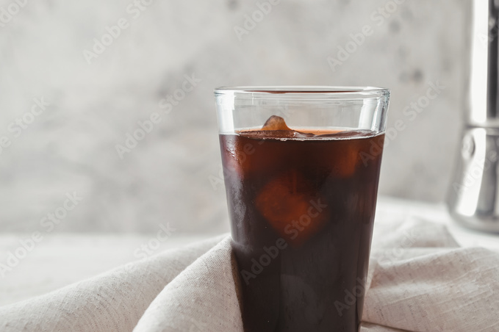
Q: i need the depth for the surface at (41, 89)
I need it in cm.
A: About 101.8 centimeters
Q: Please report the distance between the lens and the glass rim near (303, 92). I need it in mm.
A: About 512 millimeters
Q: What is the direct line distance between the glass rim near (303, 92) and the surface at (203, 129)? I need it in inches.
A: About 21.6 inches
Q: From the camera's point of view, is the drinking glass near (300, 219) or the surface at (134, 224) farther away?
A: The surface at (134, 224)
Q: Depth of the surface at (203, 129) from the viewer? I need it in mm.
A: About 1051 millimeters
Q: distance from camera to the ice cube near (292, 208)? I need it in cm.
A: About 51.3 centimeters
